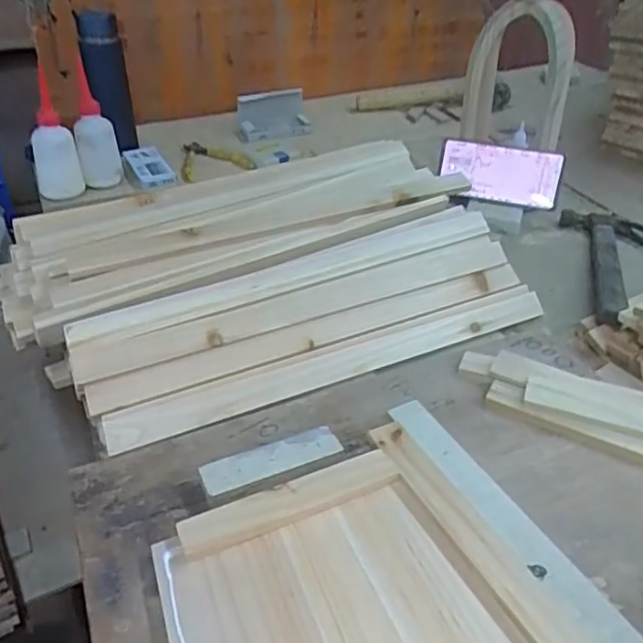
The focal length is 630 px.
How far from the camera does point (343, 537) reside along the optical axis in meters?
0.421

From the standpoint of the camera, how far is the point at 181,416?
1.700 ft

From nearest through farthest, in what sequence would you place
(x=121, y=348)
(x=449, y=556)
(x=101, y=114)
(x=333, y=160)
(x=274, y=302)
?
(x=449, y=556) < (x=121, y=348) < (x=274, y=302) < (x=333, y=160) < (x=101, y=114)

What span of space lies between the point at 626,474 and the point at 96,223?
21.26 inches

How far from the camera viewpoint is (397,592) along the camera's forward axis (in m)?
0.389

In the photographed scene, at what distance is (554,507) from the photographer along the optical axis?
1.477 ft

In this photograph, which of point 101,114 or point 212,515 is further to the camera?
point 101,114

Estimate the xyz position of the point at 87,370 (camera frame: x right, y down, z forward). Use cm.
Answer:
(-19.1, 4.0, 51.3)

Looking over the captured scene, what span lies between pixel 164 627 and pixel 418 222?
47.1 cm

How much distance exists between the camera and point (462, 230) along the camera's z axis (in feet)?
2.260

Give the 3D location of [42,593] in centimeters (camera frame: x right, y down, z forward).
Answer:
(-30.4, 29.6, 68.7)

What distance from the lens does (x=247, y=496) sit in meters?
0.441

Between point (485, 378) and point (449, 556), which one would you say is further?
point (485, 378)

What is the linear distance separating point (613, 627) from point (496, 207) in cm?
59.6

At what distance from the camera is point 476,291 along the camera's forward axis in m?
0.658

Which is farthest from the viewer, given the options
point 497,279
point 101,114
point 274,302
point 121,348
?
point 101,114

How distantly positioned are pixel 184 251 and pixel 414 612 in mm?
392

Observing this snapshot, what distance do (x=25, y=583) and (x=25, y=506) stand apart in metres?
0.124

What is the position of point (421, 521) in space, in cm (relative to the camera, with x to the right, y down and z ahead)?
(6.8, 13.6, 43.0)

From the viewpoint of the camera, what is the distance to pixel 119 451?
500 millimetres

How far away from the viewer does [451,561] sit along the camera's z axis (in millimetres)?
405

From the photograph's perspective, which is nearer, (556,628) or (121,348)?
(556,628)

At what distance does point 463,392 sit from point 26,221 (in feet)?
1.603
